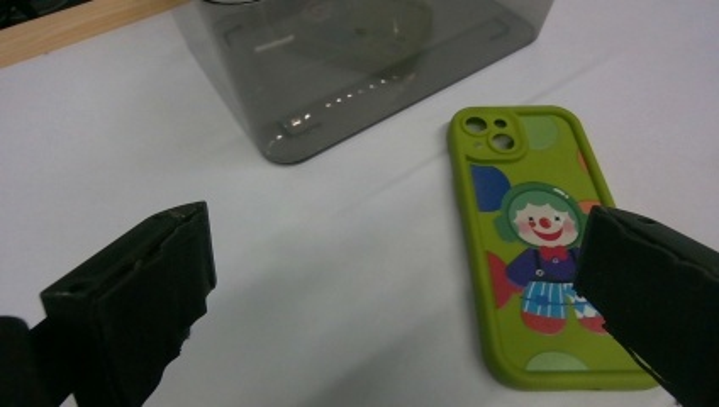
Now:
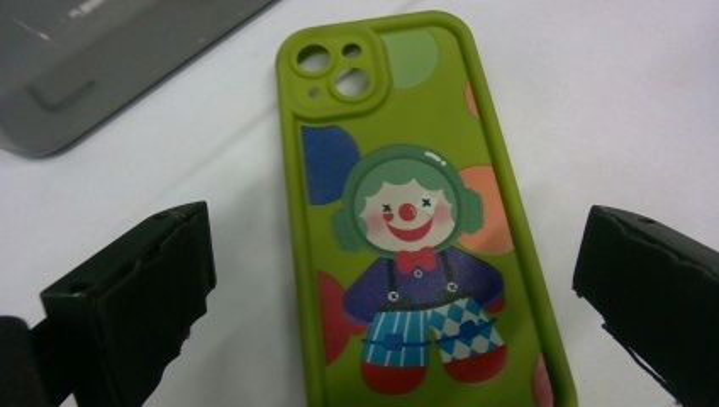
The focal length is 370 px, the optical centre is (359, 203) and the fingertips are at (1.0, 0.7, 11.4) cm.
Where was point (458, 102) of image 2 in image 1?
[573, 161]
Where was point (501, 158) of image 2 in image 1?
[606, 198]
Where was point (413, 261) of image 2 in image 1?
[551, 253]
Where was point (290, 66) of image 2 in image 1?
[461, 128]
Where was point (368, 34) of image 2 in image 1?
[512, 115]
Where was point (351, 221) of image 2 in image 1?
[507, 224]
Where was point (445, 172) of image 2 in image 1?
[568, 202]
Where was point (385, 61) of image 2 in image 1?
[523, 132]
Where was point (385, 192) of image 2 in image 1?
[529, 209]
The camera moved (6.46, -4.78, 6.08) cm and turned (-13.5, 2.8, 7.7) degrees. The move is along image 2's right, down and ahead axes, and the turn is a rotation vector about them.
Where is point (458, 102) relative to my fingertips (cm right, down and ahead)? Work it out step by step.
Same point in image 1: (573, 161)
Lens distortion: small
Without the rotation = (573, 161) rotated by (13.5, -2.8, -7.7) degrees = (549, 42)
Parallax in x = 549 - 458 = 91 px
Pixels from centre = 549 - 359 = 190 px
Depth = (focal length × move right - pixels from centre × move ahead) / parallax = (370 × 6.46 - 190 × 6.08) / 91 = (2390.2 - 1155.2) / 91 = 1235 / 91 = 13.6 cm
Right of the camera = (x - centre x) × depth / focal length = (458 - 359) × 13.6 / 370 = 3.6 cm
Down from the camera = (y - centre y) × depth / focal length = (102 - 203) × 13.6 / 370 = -3.7 cm
From the fingertips = (right, down, depth) - fingertips = (3.6, -3.7, 13.6) - (1.0, 0.7, 11.4) = (2.6, -4.4, 2.2) cm
Between the fingers? no
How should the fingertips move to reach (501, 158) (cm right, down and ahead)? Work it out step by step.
Same point in image 1: (606, 198)
Lens distortion: small
Without the rotation = (606, 198) rotated by (13.5, -2.8, -7.7) degrees = (581, 78)
Parallax in x = 581 - 501 = 80 px
Pixels from centre = 581 - 359 = 222 px
Depth = (focal length × move right - pixels from centre × move ahead) / parallax = (370 × 6.46 - 222 × 6.08) / 80 = (2390.2 - 1349.76) / 80 = 1040.44 / 80 = 13.0 cm
Right of the camera = (x - centre x) × depth / focal length = (501 - 359) × 13.0 / 370 = 5.0 cm
Down from the camera = (y - centre y) × depth / focal length = (158 - 203) × 13.0 / 370 = -1.6 cm
From the fingertips = (right, down, depth) - fingertips = (5.0, -1.6, 13.0) - (1.0, 0.7, 11.4) = (4.0, -2.3, 1.6) cm
Between the fingers? no
